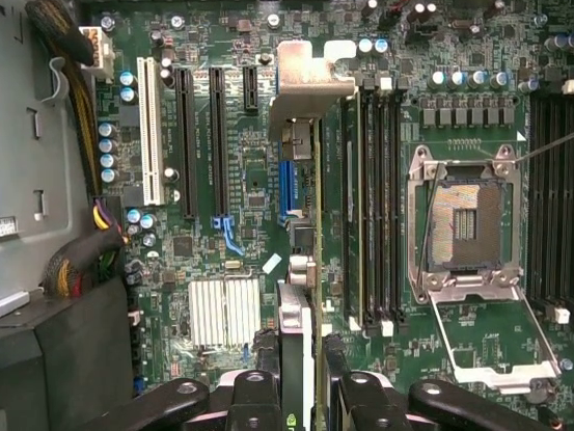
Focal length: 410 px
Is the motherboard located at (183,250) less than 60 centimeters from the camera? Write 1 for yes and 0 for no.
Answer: 1
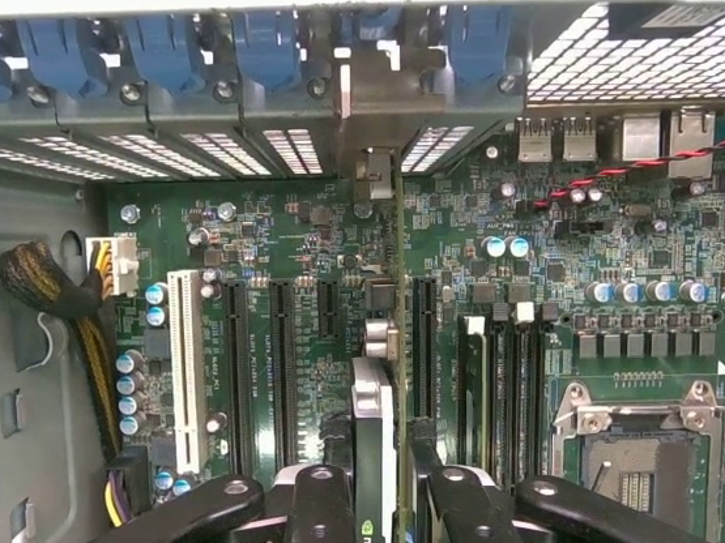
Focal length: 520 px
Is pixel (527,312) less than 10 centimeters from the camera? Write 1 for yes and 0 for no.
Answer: 0
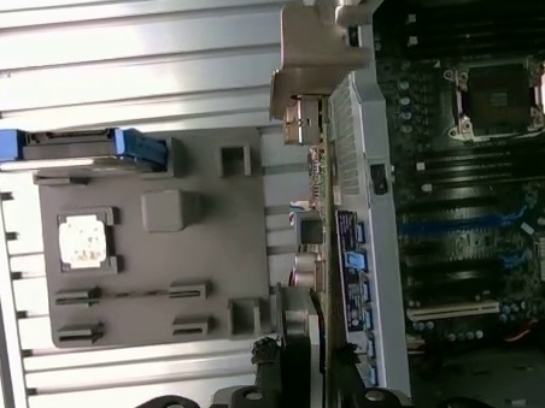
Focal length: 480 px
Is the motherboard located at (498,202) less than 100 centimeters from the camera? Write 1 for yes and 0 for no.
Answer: 1
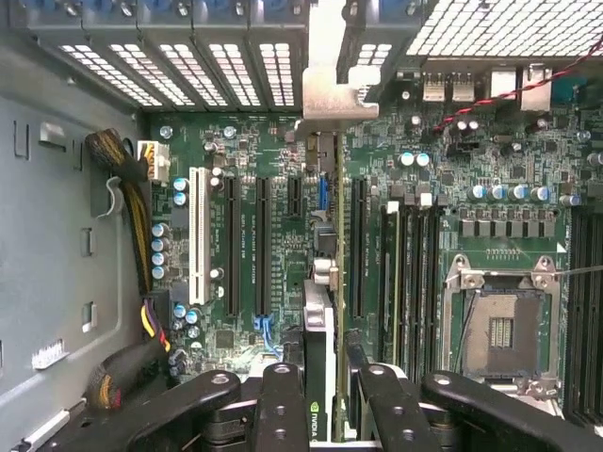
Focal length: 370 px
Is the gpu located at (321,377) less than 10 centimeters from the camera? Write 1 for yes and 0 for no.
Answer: 0
